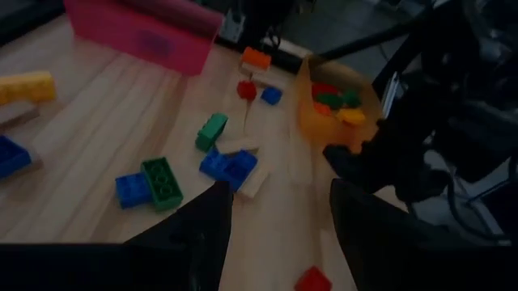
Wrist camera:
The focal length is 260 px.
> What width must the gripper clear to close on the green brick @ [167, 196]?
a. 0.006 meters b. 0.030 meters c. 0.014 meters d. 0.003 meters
b
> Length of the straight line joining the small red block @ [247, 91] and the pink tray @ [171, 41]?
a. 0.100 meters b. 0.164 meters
b
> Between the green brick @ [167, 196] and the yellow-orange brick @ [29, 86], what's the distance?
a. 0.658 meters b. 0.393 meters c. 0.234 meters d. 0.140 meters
c
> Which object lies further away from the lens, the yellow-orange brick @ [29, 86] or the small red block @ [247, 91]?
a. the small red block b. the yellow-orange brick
a
